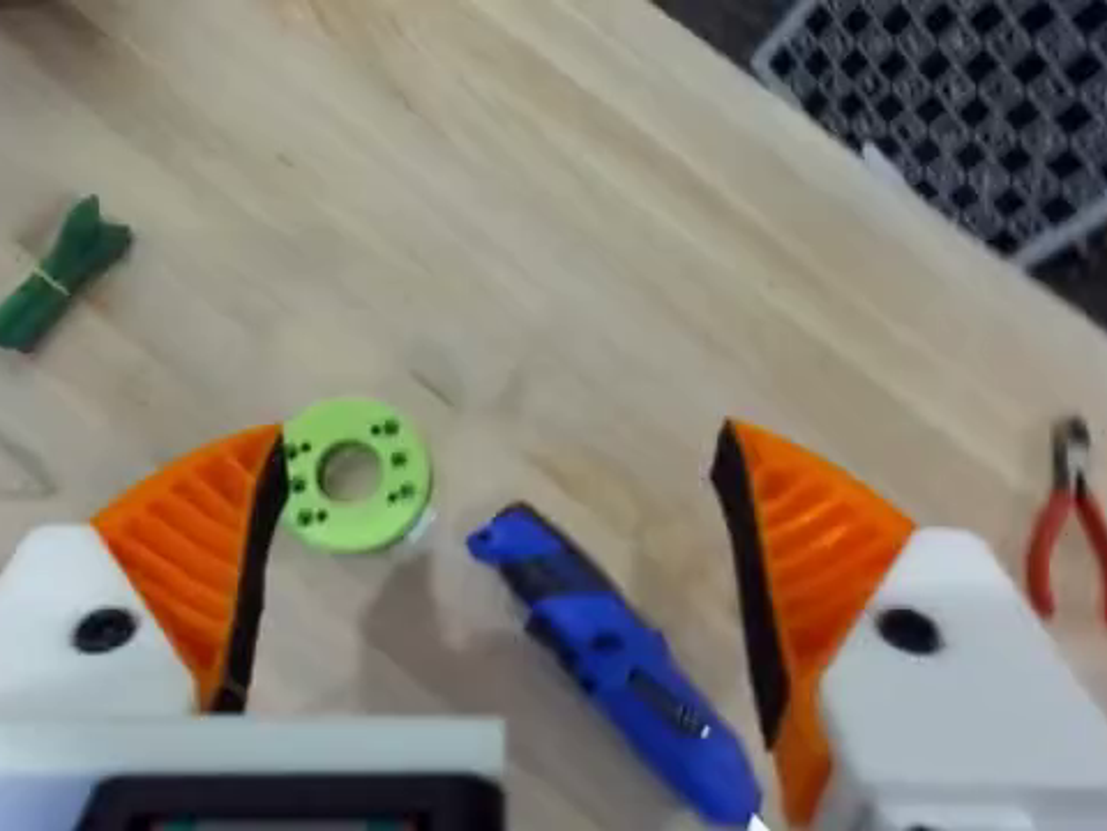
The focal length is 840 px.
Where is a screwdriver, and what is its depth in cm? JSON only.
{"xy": [612, 659], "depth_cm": 43.8}
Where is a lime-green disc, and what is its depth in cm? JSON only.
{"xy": [354, 472], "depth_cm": 48.6}
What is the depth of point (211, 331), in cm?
50.3
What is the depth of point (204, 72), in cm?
54.7
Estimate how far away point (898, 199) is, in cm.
57.1
